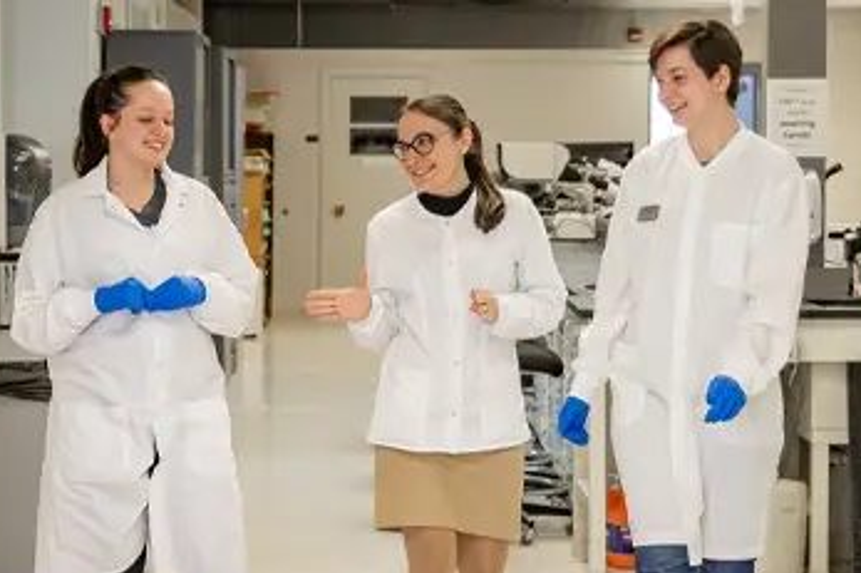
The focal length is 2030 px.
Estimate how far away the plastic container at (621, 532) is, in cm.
625.4
